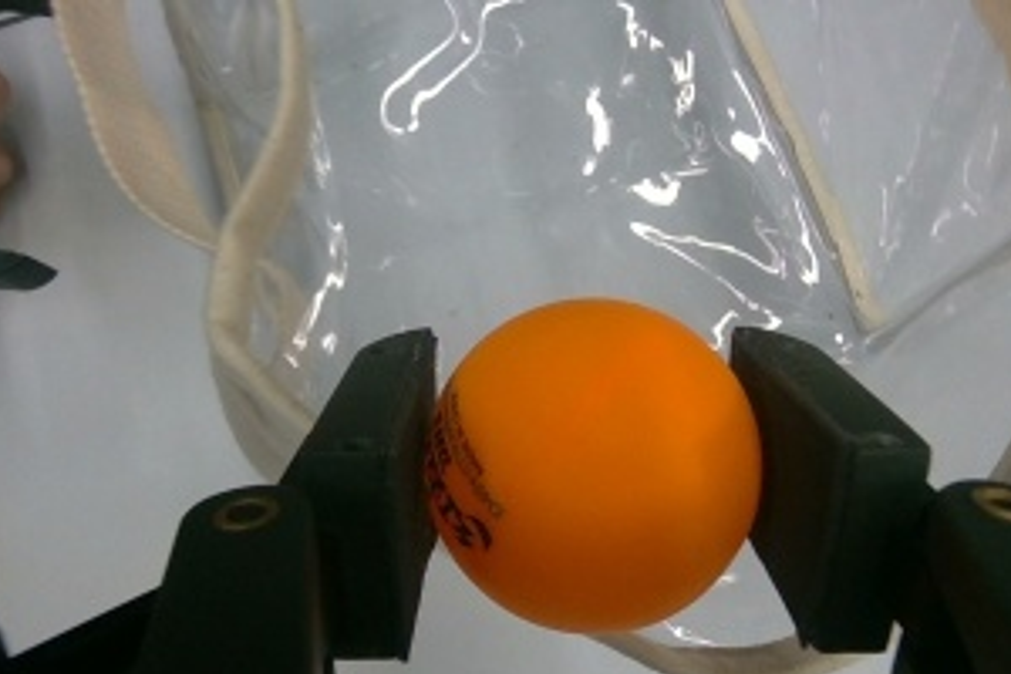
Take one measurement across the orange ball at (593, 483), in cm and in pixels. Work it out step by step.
True span ≈ 4.2 cm
Opposite edges: (593, 301), (593, 631)
Apparent span = 631 − 301 = 330 px
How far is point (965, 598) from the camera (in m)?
0.064
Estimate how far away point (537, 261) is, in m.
0.323
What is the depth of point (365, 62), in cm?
33.8
